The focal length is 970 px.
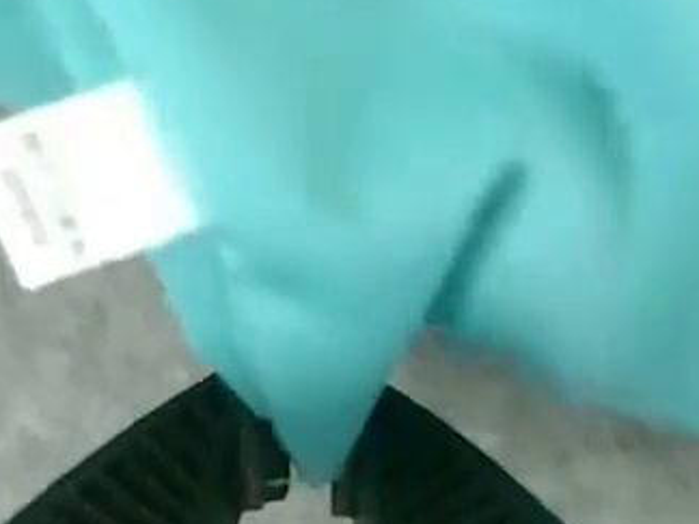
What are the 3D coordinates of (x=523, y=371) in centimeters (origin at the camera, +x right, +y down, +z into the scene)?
(2.6, 1.6, 14.4)

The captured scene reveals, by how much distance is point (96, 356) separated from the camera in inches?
5.78

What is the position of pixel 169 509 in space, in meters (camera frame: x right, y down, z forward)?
(-0.019, 0.026, 0.102)

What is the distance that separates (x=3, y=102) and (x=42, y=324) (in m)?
0.04

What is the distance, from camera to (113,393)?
150 millimetres

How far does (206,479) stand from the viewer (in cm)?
10.7

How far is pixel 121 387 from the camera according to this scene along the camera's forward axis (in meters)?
0.15

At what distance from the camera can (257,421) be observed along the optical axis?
0.12 meters

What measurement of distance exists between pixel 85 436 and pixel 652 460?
8.8cm

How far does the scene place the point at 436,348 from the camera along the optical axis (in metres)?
0.14

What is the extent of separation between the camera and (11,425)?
154 millimetres

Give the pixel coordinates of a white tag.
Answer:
(70, 182)

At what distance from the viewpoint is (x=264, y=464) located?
0.12m
